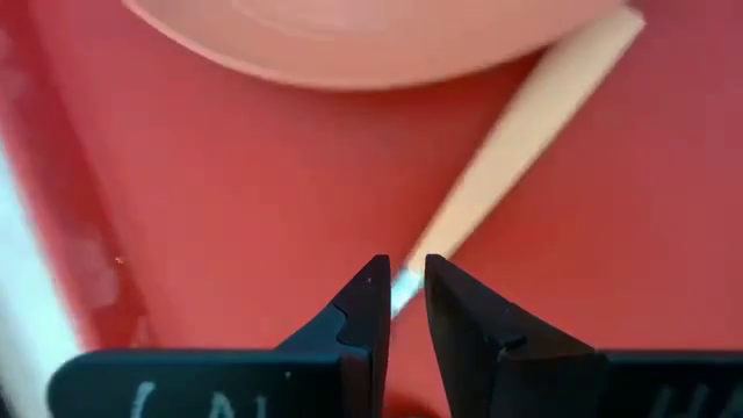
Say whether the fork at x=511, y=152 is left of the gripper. No.
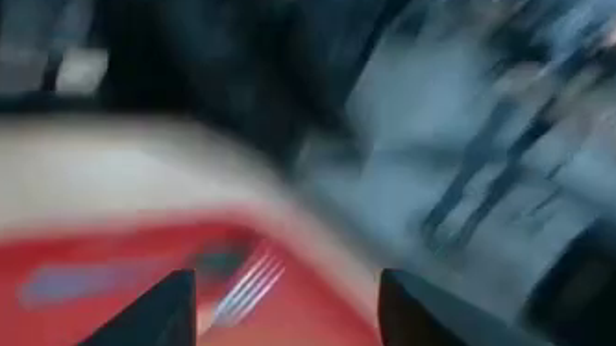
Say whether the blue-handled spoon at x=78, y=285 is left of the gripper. Yes.
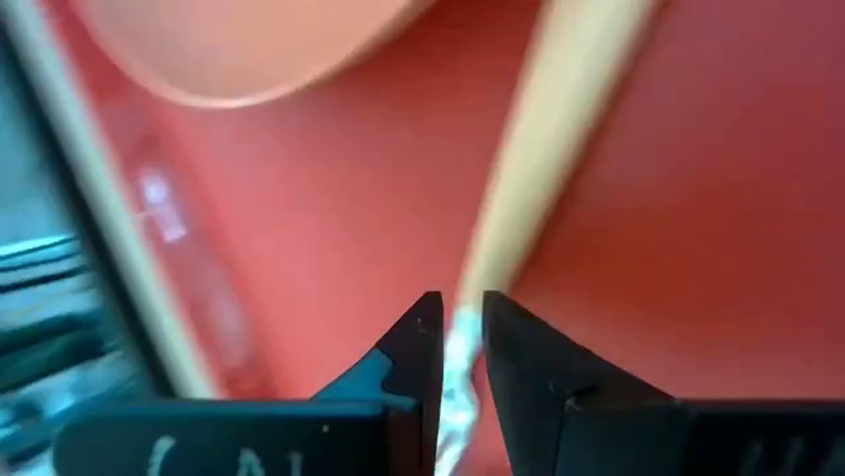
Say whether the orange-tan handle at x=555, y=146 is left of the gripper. No.
